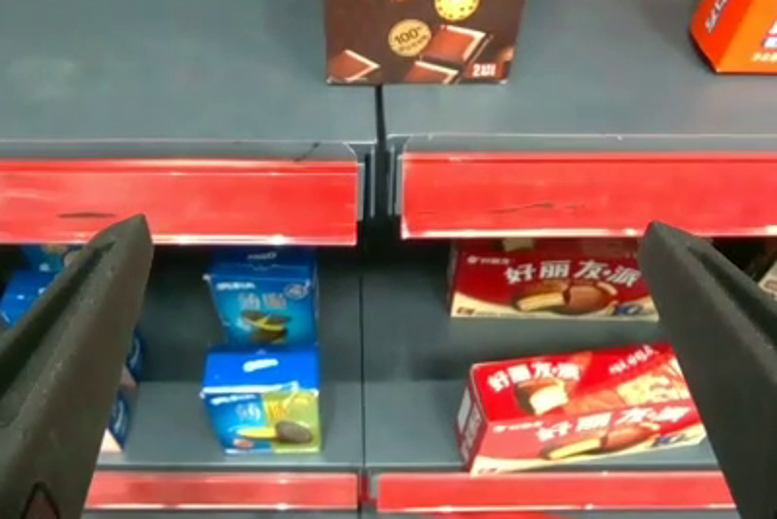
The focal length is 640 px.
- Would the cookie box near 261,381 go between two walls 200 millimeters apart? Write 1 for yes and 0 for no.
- 1
